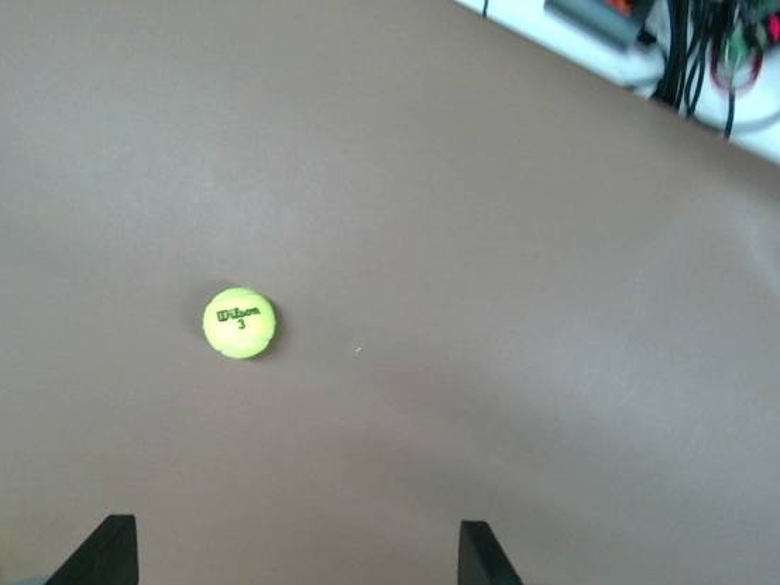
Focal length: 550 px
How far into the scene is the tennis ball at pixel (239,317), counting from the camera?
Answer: 51.3 cm
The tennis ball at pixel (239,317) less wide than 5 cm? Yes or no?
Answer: No
